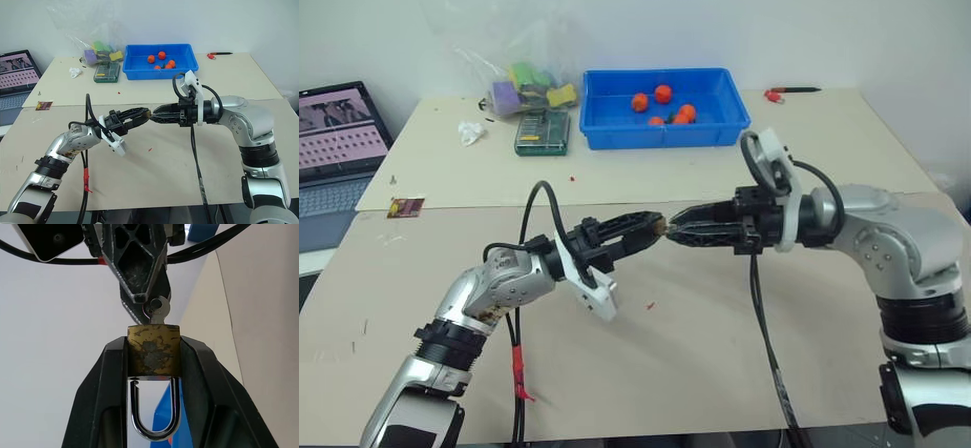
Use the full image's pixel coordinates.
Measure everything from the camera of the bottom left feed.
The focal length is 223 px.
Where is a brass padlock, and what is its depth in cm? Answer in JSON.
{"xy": [153, 355], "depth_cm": 9.1}
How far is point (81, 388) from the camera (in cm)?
6.7
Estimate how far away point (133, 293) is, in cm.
9.3
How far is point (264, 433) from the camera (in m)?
0.06
